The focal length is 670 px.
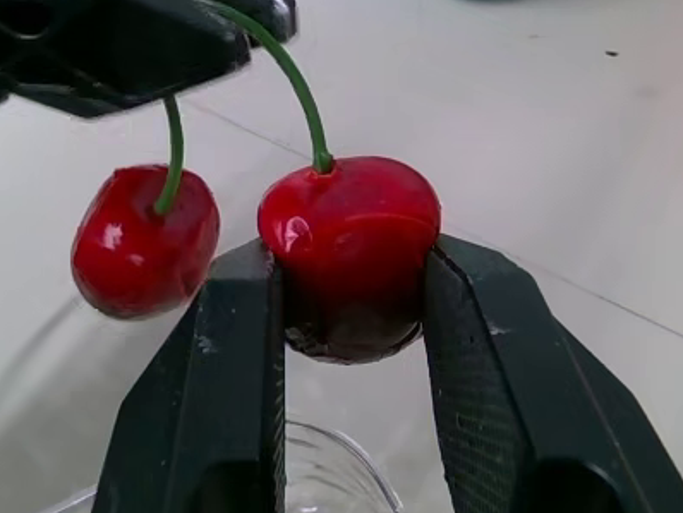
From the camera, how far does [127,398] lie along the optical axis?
0.07 metres

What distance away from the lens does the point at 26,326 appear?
0.33 metres

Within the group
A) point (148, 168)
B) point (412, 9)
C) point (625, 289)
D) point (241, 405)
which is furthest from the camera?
point (412, 9)

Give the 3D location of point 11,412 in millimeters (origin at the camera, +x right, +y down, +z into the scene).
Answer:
(-151, 71, 300)

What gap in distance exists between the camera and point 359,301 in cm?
8.9

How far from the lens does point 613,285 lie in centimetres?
30.1

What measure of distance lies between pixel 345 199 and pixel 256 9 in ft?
0.10

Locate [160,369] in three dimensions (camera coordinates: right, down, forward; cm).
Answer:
(-1.8, 1.1, 6.7)

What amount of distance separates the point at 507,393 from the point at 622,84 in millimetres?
356

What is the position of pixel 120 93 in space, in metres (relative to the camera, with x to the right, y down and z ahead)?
(-0.028, -0.021, 0.083)

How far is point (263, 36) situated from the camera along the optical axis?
0.09 meters

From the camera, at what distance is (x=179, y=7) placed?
7.5 centimetres

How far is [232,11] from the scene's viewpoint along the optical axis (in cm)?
8.6

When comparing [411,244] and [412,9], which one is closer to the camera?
[411,244]

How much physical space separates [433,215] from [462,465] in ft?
0.11

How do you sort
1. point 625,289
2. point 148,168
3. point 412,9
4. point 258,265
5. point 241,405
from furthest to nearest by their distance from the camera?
point 412,9 → point 625,289 → point 148,168 → point 258,265 → point 241,405

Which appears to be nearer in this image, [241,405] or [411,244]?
[241,405]

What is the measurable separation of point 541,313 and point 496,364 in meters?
0.01

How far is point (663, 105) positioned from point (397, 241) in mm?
329

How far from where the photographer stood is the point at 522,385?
6.5 cm

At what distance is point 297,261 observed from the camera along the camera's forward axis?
8.6 cm

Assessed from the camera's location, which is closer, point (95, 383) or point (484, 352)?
point (484, 352)
